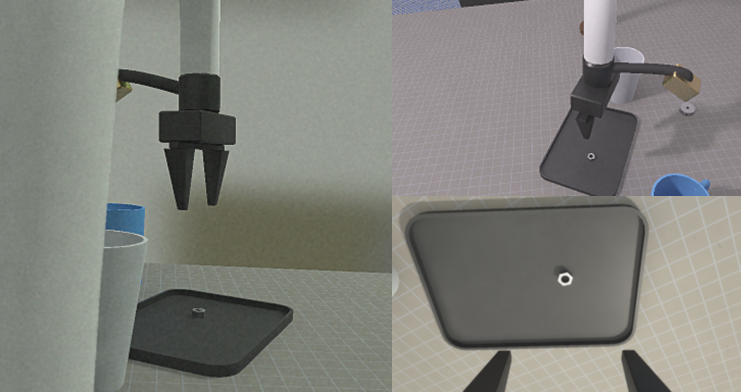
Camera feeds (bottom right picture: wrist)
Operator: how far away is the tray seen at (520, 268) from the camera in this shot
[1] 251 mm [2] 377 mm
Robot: 1
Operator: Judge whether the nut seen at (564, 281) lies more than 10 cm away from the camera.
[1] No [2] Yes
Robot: 2
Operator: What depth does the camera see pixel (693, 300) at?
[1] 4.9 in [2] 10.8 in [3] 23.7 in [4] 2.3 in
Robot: 2
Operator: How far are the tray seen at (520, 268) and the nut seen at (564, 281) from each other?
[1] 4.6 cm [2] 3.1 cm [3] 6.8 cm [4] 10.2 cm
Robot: 1
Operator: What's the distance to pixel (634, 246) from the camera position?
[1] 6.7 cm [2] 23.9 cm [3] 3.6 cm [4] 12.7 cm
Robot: 2
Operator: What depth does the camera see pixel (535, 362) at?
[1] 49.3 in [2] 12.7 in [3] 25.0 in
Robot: 2
